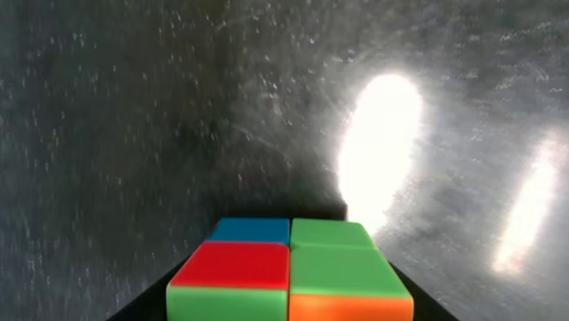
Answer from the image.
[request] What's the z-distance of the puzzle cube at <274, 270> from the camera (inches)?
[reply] 2.8 in
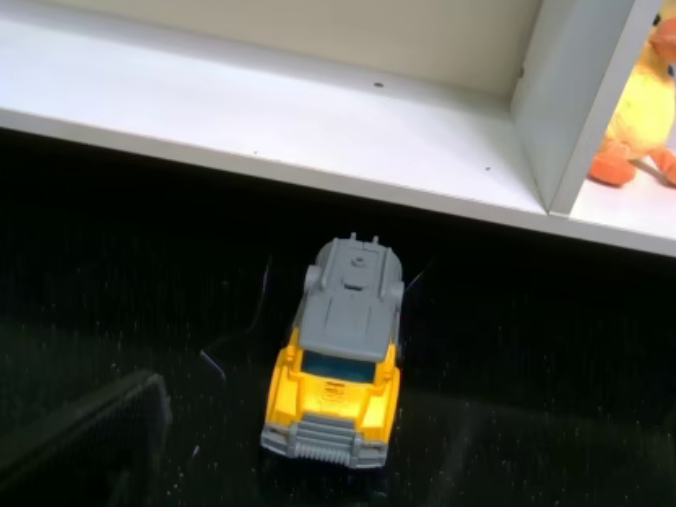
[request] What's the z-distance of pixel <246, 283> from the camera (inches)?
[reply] 13.8 in
